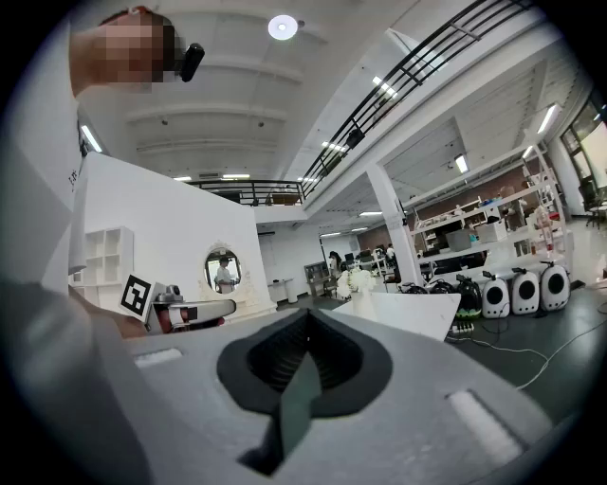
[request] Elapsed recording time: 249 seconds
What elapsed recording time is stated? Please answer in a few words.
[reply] 249 seconds
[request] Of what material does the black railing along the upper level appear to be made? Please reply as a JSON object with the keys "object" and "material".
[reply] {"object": "black railing", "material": "metal"}
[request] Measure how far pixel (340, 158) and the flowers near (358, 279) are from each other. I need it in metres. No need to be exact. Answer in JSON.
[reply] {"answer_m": 3.4}
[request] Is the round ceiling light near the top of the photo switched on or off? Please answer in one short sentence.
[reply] The round ceiling light is switched on.
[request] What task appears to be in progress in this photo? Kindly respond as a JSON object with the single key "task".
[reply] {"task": "unclear; a person is beside the camera's gripper device, but no object is visibly being manipulated"}
